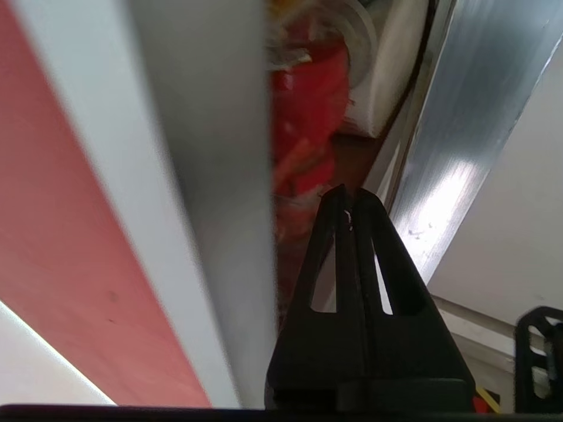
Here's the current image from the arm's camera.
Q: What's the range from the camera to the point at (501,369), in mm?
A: 1218
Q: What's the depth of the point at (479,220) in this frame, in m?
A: 0.851
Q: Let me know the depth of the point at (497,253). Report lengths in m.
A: 0.891
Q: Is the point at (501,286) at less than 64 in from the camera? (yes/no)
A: yes
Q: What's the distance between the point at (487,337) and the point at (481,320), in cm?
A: 7.7
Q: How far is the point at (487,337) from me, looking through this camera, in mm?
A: 1184
